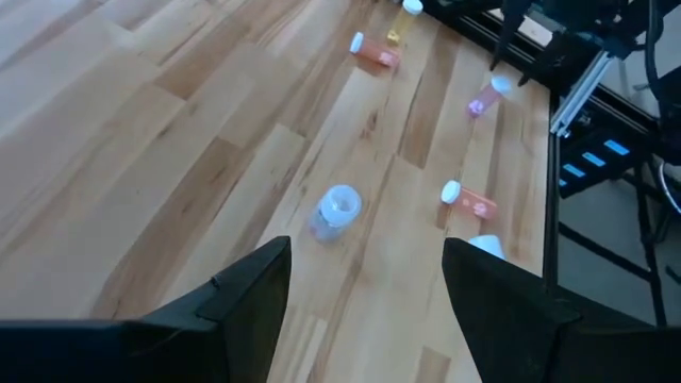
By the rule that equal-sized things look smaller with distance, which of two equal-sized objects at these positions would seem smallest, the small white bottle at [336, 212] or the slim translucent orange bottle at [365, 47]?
the slim translucent orange bottle

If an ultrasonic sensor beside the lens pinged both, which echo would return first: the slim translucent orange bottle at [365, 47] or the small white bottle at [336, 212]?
the small white bottle

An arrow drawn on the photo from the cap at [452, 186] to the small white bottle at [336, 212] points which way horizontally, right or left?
left

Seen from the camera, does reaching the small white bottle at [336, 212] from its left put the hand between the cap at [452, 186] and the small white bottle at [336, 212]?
no

